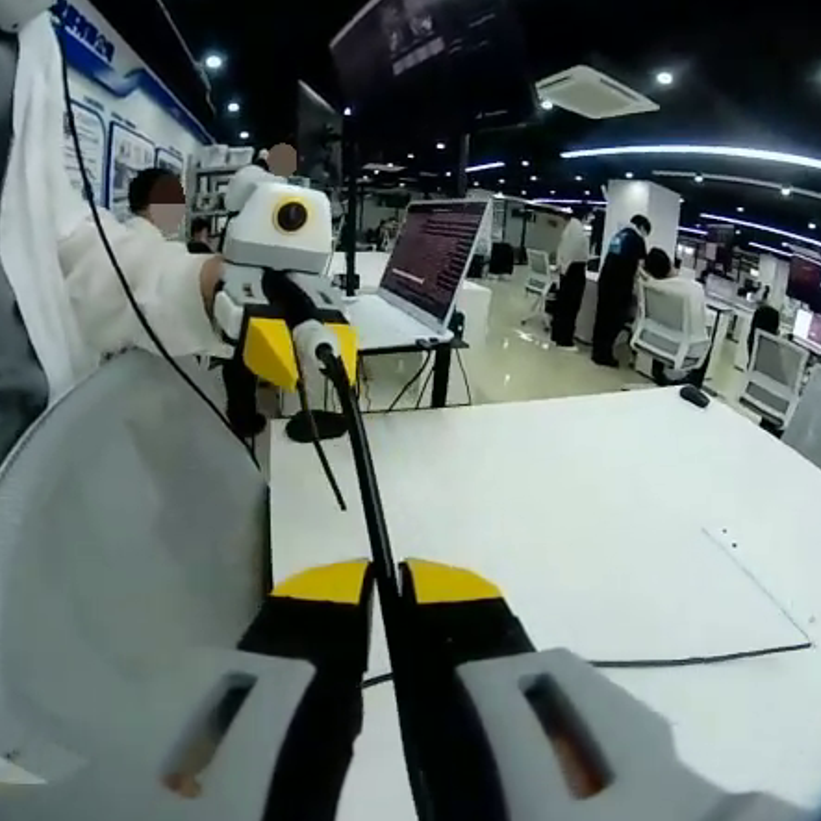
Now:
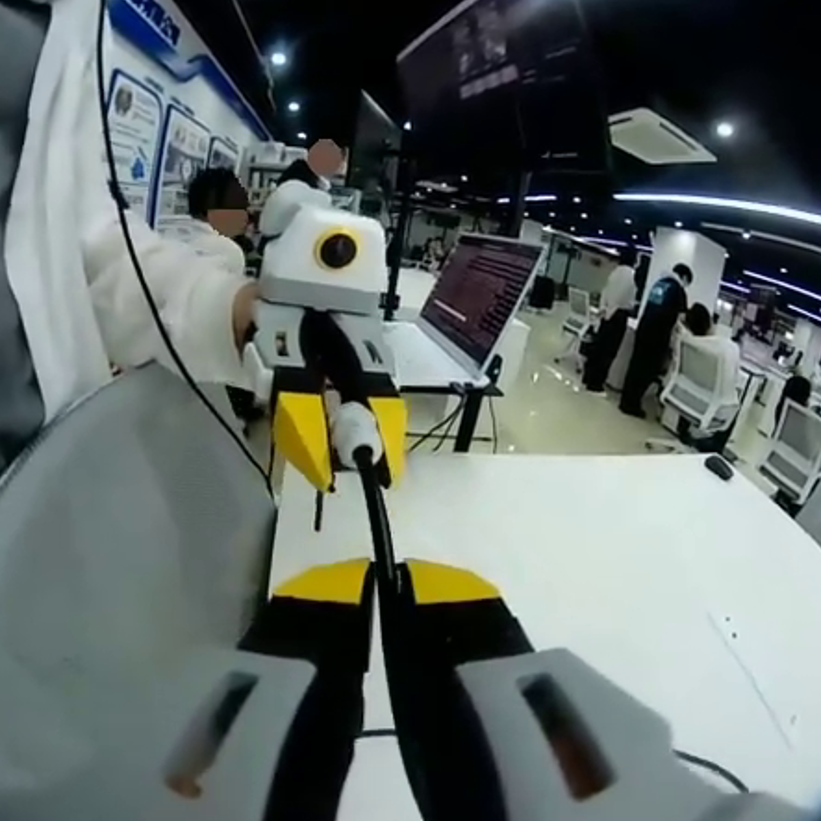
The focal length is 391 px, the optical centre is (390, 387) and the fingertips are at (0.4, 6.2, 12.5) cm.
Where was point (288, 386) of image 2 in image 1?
[256, 314]
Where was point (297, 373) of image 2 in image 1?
[263, 308]
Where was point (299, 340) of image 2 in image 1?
[262, 288]
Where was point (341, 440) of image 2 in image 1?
[304, 341]
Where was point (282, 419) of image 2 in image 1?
[253, 337]
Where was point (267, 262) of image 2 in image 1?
[231, 231]
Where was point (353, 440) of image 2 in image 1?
[314, 340]
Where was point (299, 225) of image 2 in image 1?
[256, 198]
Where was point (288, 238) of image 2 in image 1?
[247, 209]
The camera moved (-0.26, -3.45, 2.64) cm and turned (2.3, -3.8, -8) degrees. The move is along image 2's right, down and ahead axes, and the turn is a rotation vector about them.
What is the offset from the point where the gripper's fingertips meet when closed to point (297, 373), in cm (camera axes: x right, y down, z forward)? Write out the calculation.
Same point in image 1: (263, 308)
Lens distortion: small
Corrected for the turn = (263, 308) rotated by (-2.3, 3.8, 8) degrees = (303, 311)
Disparity in y = 311 − 373 = -62 px
Pixels from centre = 311 − 387 = -76 px
Depth = (focal length × move down − pixels from centre × move ahead) ÷ disparity = (391 × (-3.45) − (-76) × 2.64) ÷ (-62) = (-1348.95 − (-200.64)) ÷ (-62) = -1148.31 ÷ (-62) = 18.5 cm
Right of the camera = (x − centre x) × depth ÷ focal length = (297 − 390) × 18.5 ÷ 391 = -4.4 cm
Down from the camera = (y − centre y) × depth ÷ focal length = (373 − 387) × 18.5 ÷ 391 = -0.7 cm
From the fingertips = (right, down, depth) − fingertips = (-4.4, -0.7, 18.5) − (0.4, 6.2, 12.5) = (-4.8, -6.9, 6.0) cm
Would the fingertips close on that exact spot? no
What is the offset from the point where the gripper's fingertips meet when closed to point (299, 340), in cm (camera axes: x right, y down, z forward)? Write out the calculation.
Same point in image 1: (262, 288)
Lens distortion: too large to triangulate
Depth by eye ≈ 22.1 cm
Right of the camera ≈ -5.3 cm
Down from the camera ≈ -2.8 cm
From the fingertips = (right, down, depth) − fingertips = (-5.3, -2.8, 22.1) − (0.4, 6.2, 12.5) = (-5.7, -9.0, 9.6) cm
Would the fingertips close on that exact spot? no
